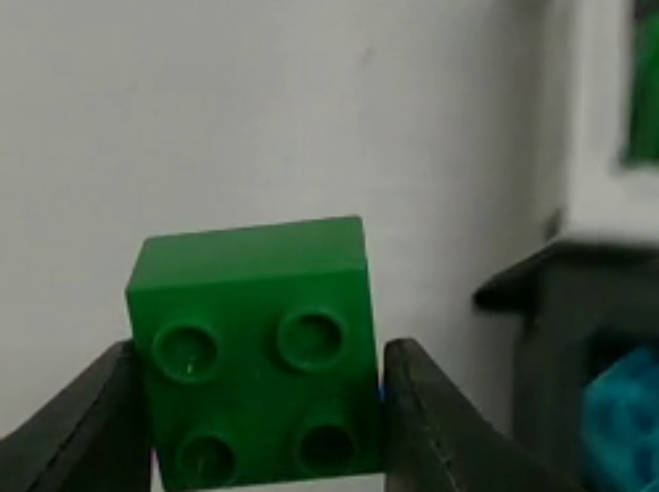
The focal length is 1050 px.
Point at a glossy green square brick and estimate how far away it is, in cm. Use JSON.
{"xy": [252, 318], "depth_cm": 13.2}
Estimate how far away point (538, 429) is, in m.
0.23
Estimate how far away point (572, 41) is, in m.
0.25
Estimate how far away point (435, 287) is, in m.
0.37
